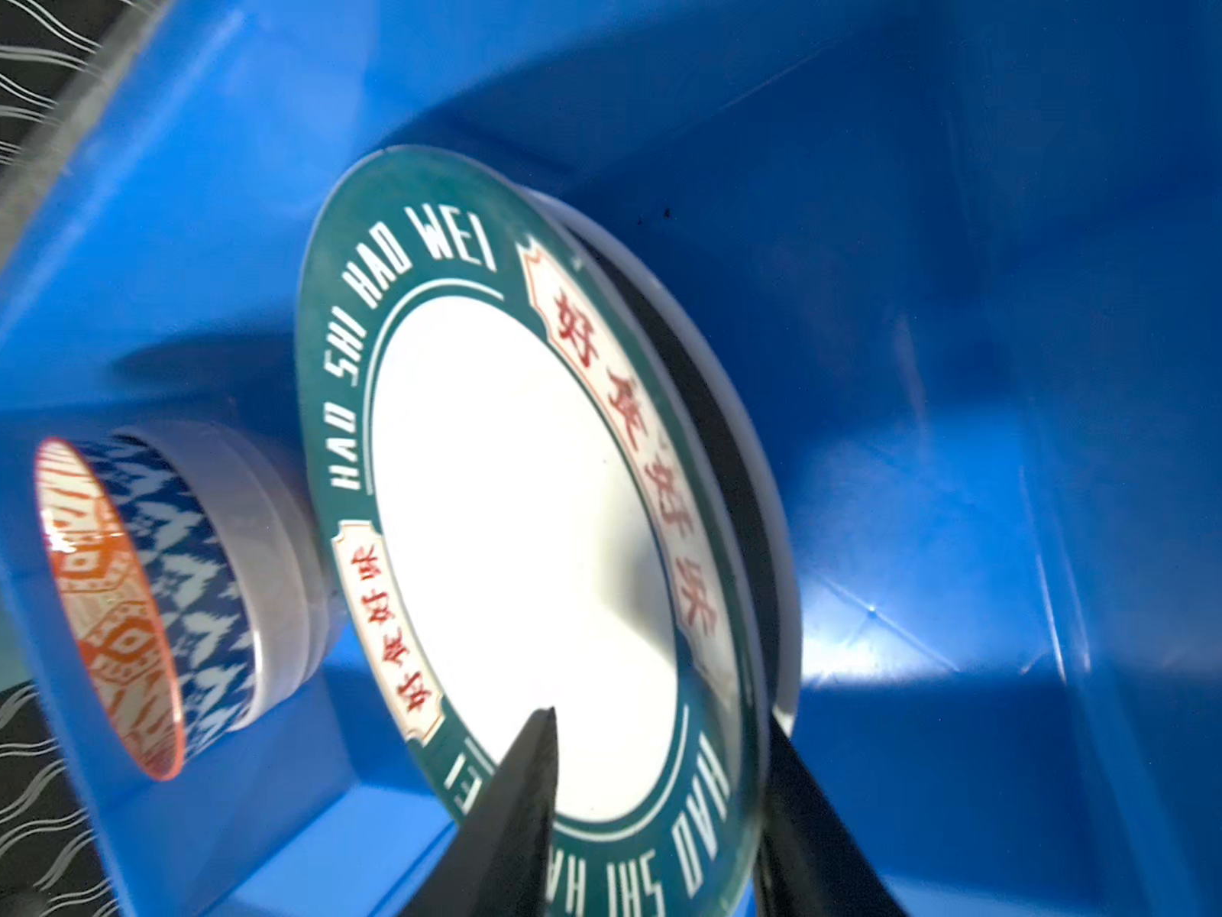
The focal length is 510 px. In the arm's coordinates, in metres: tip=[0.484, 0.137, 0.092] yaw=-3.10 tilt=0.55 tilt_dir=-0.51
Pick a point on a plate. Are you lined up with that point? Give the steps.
Plate: pixel (524, 520)
Going straight down, the gripper lands at: (677, 691)
Gap right in the image ≈ -0.054 m
Gap up in the image ≈ 0.022 m
Image right, in the arm's axes = (cos(yaw), sin(yaw)) = (cos(-3.10), sin(-3.10)) = (-0.999, -0.042)
Image up, in the arm's axes = (-sin(yaw), cos(yaw)) = (0.042, -0.999)
Move = gap right × image right + gap up × image up = -0.054 × (-0.999, -0.042) + 0.022 × (0.042, -0.999) = (0.055, -0.020) m
Goal = tip + move = (0.484, 0.137) + (0.055, -0.020) = (0.539, 0.117) m
Distance to move = √(0.055² + (-0.020)²) = 0.059 m
Lined up (within 0.02 m)? 0.059 ≥ 0.02, so no
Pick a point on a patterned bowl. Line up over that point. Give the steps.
Patterned bowl: pixel (111, 494)
Going straight down, the gripper lands at: (677, 691)
Gap right in the image ≈ -0.171 m
Gap up in the image ≈ 0.026 m
Image right, in the arm's axes = (cos(yaw), sin(yaw)) = (cos(-3.10), sin(-3.10)) = (-0.999, -0.042)
Image up, in the arm's axes = (-sin(yaw), cos(yaw)) = (0.042, -0.999)
Move = gap right × image right + gap up × image up = -0.171 × (-0.999, -0.042) + 0.026 × (0.042, -0.999) = (0.172, -0.019) m
Goal = tip + move = (0.484, 0.137) + (0.172, -0.019) = (0.656, 0.118) m
Distance to move = √(0.172² + (-0.019)²) = 0.173 m
Already lined up (within 0.02 m)? 0.173 ≥ 0.02, so no
